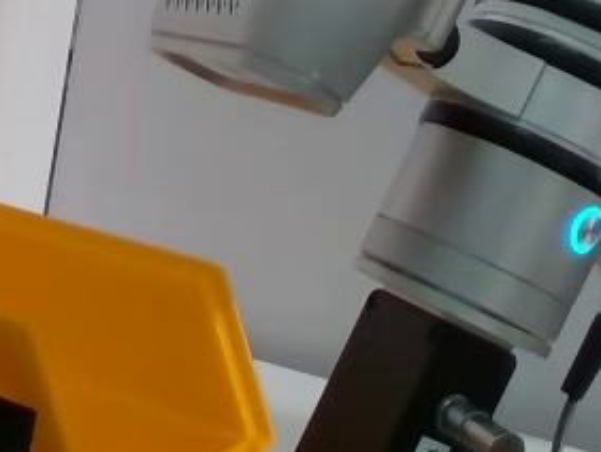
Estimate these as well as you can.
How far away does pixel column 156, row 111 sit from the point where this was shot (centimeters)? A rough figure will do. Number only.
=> 83
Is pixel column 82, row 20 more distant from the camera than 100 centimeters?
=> no
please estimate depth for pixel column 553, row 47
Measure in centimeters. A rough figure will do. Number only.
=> 30
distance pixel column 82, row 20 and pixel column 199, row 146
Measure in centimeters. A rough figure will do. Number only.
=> 11
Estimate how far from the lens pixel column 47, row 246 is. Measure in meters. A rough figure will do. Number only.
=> 0.51
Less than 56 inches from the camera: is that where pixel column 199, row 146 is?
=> yes
